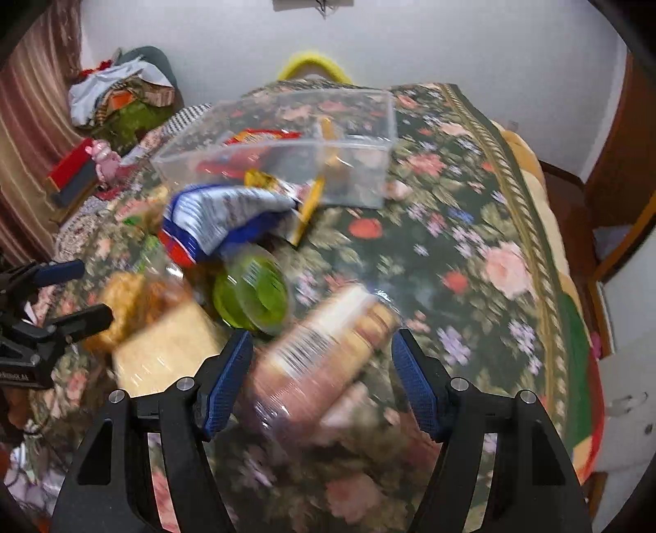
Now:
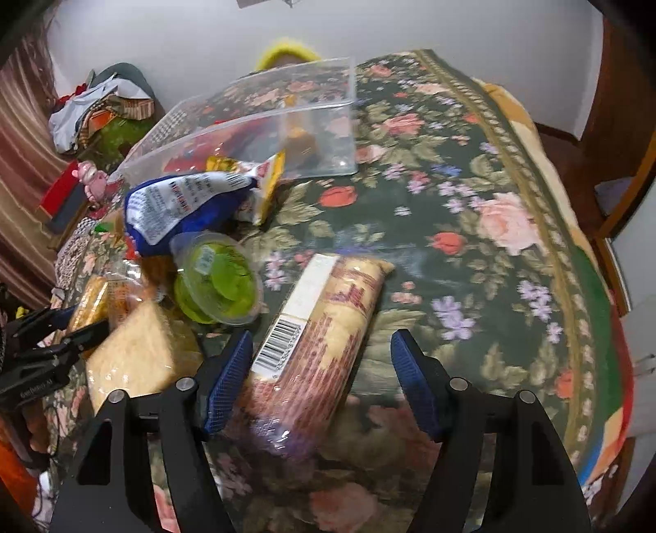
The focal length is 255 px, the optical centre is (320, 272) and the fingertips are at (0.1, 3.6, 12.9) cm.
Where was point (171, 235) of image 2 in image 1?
[220, 244]
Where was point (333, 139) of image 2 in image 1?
[367, 174]
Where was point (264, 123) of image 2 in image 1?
[306, 147]
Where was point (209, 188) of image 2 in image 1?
[257, 205]
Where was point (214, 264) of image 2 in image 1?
[259, 277]
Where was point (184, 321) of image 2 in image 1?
[220, 324]
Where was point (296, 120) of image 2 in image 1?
[336, 151]
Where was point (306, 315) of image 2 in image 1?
[329, 331]
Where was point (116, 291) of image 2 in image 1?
[152, 287]
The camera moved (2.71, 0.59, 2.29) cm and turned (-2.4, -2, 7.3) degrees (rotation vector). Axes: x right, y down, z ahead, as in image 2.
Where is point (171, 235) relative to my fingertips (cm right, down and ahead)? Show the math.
Match in image 1: (220, 244)
Lens distortion: too large to triangulate
Depth ~ 12.9 cm
Right of the camera ~ -8.7 cm
Down from the camera ~ -2.2 cm
From the fingertips = (right, down, depth) - fingertips = (-8.7, -2.2, 12.9) - (0.1, 3.6, 12.9) = (-8.8, -5.8, 0.0) cm
Between the fingers? no
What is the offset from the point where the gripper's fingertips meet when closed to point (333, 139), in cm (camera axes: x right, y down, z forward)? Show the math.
Match in image 1: (367, 174)
Lens distortion: too large to triangulate
Depth ~ 17.5 cm
Right of the camera ~ 0.9 cm
Down from the camera ~ -10.1 cm
From the fingertips = (right, down, depth) - fingertips = (0.9, -10.1, 17.5) - (0.1, 3.6, 12.9) = (0.8, -13.7, 4.6) cm
Between the fingers? no
